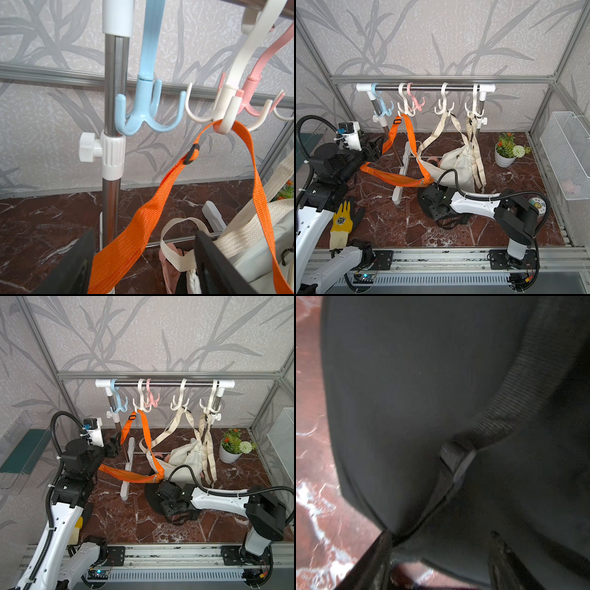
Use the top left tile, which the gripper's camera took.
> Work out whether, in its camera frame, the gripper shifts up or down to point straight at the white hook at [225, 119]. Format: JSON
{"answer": "up"}
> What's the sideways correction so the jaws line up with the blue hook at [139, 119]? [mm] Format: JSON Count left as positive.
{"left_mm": 5}
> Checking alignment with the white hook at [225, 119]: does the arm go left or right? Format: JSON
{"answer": "right"}
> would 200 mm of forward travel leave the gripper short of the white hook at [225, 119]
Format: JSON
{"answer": false}
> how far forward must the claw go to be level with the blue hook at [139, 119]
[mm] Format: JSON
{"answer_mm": 84}
